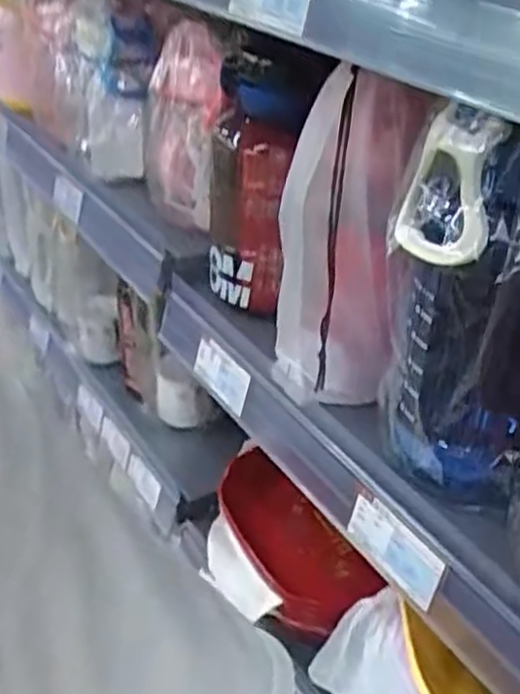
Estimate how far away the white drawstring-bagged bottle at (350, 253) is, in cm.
46.5
